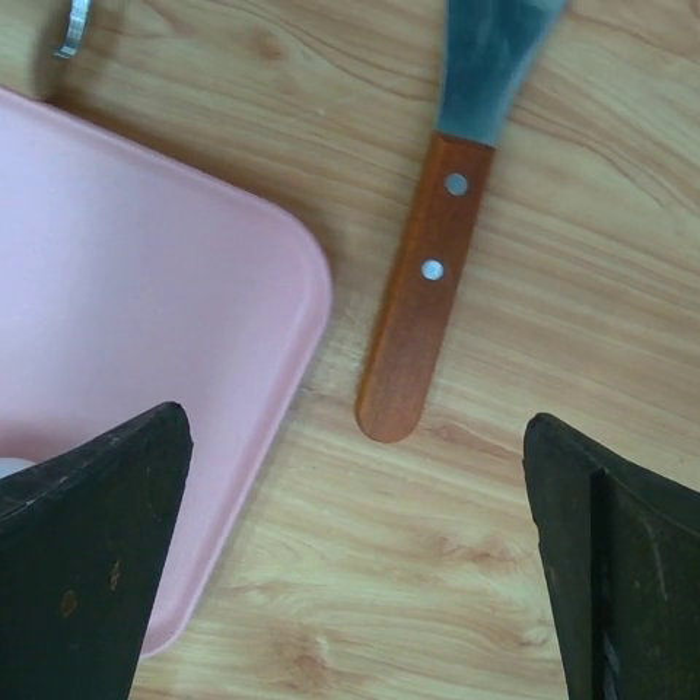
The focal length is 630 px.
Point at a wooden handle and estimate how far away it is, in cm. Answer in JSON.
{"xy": [422, 290], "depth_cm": 22.4}
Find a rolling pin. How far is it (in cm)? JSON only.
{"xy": [9, 40], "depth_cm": 17.7}
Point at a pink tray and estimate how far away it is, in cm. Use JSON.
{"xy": [31, 283], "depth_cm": 22.2}
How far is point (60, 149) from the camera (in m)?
0.206
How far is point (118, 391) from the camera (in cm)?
24.1
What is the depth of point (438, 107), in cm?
21.3
